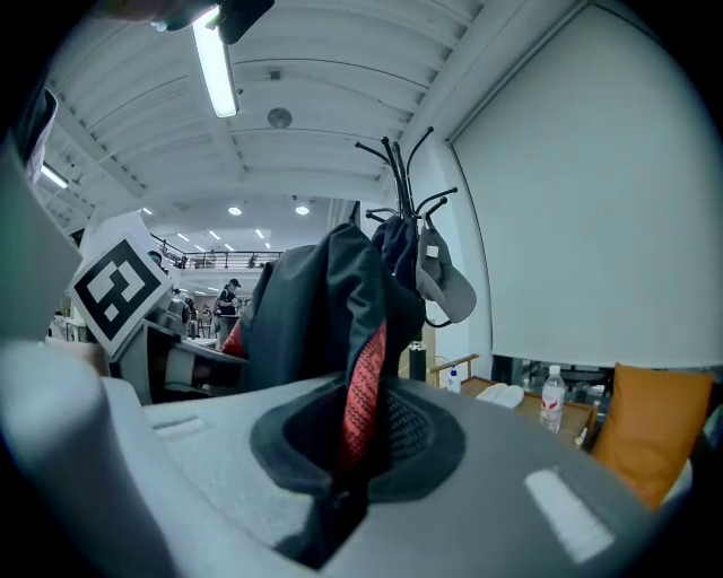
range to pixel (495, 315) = 95.0 cm
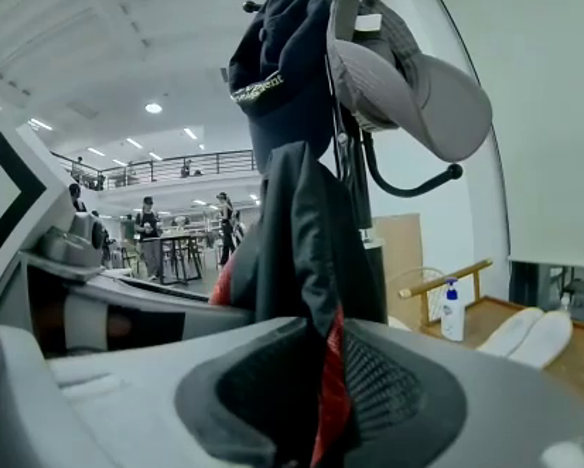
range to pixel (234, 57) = 24.3 cm
